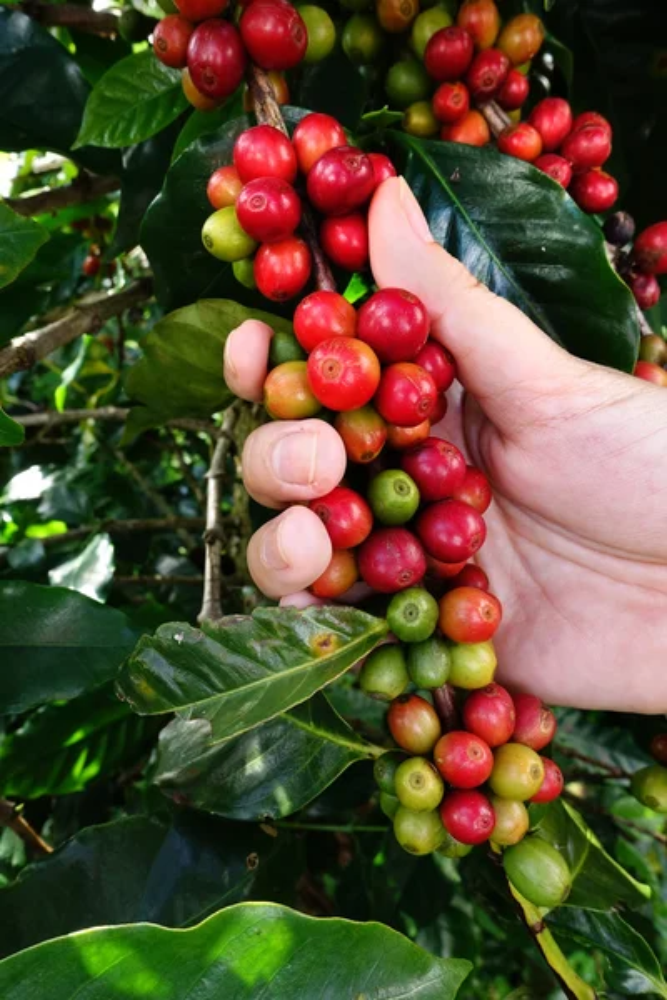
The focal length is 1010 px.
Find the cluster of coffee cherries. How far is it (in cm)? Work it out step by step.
Pixel: (279, 204)
Edge pixels: (225, 260), (356, 147)
Size in pixels = √((356 − 225)² + (260 − 147)²) = 173 px
Actual size ≈ 4.1 cm
Distance = focal length × actual size / size in pixels = 1010 × 4.1 / 173 = 23.9 cm
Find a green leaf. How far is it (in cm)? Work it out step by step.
Pixel: (245, 664)
Edge pixels: (119, 690), (386, 634)
Size in pixels = √((386 − 119)² + (690 − 634)²) = 273 px
Actual size ≈ 6.1 cm
Distance = focal length × actual size / size in pixels = 1010 × 6.1 / 273 = 22.6 cm
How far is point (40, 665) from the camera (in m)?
0.293
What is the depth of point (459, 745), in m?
0.238
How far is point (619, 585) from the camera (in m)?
0.337
